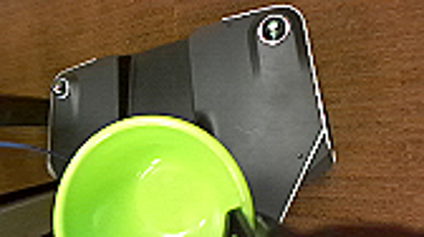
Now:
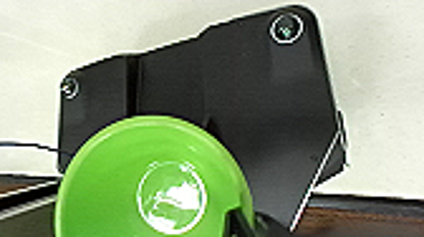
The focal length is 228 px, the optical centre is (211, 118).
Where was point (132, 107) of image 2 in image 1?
[124, 106]
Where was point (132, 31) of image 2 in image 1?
[124, 31]
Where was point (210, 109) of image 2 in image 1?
[200, 108]
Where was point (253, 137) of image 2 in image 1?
[242, 135]
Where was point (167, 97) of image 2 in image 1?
[159, 96]
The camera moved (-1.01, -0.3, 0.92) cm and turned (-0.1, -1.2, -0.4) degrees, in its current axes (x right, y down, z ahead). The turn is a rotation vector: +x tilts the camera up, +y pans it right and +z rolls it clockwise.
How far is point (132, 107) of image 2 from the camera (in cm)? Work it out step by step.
In image 1: (124, 106)
Lens distortion: small
Without the rotation = (124, 106) rotated by (0.1, 1.2, 0.4) degrees = (130, 105)
Parallax in x = 130 − 132 = -2 px, too small to triangulate
Depth by eye ≈ 54.0 cm
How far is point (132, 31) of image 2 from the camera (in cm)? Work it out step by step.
In image 1: (124, 31)
Lens distortion: small
Without the rotation = (124, 31) rotated by (0.1, 1.2, 0.4) degrees = (130, 31)
Parallax in x = 130 − 132 = -2 px, too small to triangulate
Depth by eye ≈ 88.1 cm
